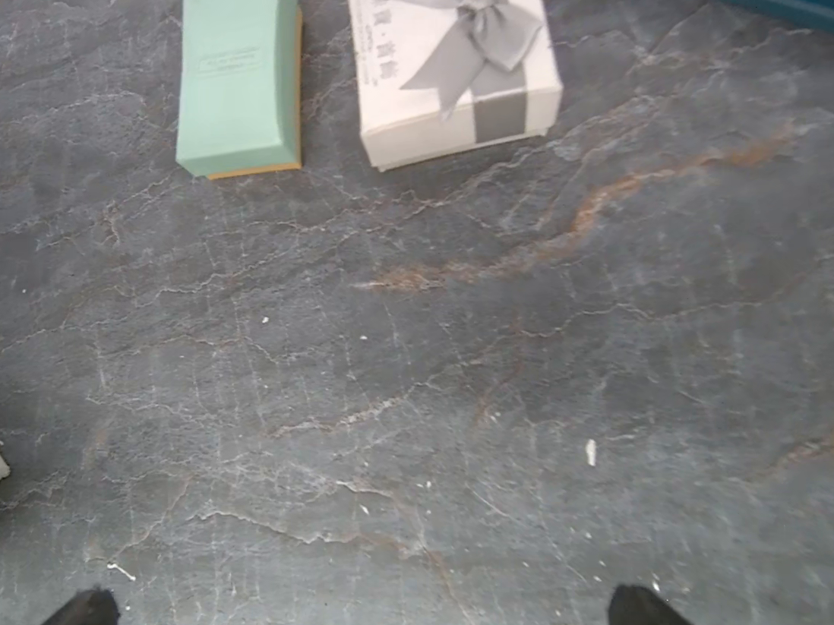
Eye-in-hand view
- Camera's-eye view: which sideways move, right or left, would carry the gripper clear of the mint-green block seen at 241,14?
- Right
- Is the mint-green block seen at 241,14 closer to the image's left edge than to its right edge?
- Yes
